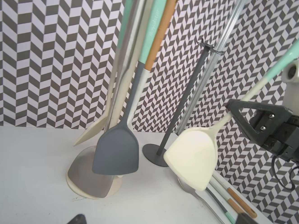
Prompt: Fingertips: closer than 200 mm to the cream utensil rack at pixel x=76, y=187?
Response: no

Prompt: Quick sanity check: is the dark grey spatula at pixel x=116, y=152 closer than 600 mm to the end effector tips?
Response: yes

